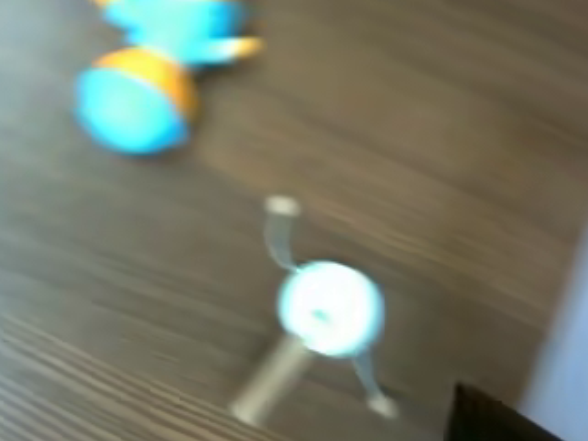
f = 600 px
Question: Q: how far are the fingertips from the short wooden handle?
Options: 47.7 cm | 95.9 cm | 11.8 cm | 23.7 cm
Answer: 23.7 cm

